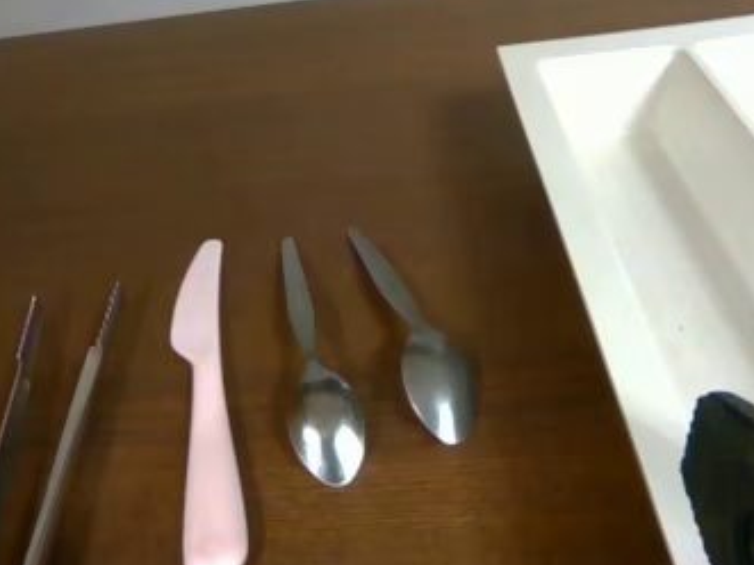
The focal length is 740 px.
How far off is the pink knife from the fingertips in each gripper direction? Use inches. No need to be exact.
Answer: 2 inches to the left / 6 inches down / 4 inches forward
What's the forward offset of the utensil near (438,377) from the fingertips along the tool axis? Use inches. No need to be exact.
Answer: roughly 6 inches
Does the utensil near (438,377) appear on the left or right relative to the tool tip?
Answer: right
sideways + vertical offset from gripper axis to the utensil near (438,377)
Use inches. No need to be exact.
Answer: 1 inch to the right / 5 inches down
